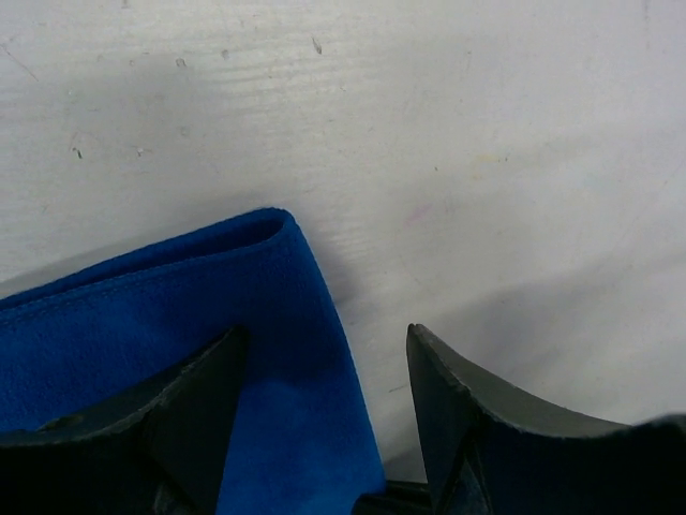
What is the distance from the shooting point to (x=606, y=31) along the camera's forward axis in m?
0.18

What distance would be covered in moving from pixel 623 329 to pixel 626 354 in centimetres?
2.1

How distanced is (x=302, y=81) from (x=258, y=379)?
0.350 ft

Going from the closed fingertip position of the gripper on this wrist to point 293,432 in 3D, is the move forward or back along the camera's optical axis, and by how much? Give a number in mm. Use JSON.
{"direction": "forward", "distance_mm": 19}

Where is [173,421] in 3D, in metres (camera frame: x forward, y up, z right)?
(0.083, -0.032, -0.035)

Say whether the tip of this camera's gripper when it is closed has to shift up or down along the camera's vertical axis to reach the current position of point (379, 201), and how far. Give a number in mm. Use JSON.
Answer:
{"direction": "up", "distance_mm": 48}

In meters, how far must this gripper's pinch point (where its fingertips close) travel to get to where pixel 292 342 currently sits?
0.01

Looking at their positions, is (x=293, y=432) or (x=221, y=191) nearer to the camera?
(x=221, y=191)

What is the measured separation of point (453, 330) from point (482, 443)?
13.0 centimetres

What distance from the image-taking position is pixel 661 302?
0.26 meters

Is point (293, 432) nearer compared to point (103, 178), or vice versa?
point (103, 178)

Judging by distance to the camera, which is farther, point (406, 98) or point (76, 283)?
point (406, 98)

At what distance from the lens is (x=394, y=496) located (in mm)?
194

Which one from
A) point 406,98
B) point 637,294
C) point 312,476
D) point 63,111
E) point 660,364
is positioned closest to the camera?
point 63,111

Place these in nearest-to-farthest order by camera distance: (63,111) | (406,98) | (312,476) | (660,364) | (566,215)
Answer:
(63,111) < (406,98) < (312,476) < (566,215) < (660,364)

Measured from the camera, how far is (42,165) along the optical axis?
11.9 centimetres

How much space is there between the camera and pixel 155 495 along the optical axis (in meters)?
0.08

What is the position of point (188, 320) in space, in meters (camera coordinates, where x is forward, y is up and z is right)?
(0.140, -0.020, -0.054)

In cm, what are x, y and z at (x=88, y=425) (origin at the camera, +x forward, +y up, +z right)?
(6.8, -2.7, -4.3)

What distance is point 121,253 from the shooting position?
5.27 inches

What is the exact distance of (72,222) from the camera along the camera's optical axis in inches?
4.98

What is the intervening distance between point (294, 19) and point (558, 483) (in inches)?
5.48

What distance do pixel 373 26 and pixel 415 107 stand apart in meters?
0.03

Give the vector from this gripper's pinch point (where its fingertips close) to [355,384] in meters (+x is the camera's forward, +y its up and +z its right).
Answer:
(0.020, -0.025, 0.010)

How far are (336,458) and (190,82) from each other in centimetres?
15.5

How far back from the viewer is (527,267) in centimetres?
20.4

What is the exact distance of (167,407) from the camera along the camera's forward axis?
0.266ft
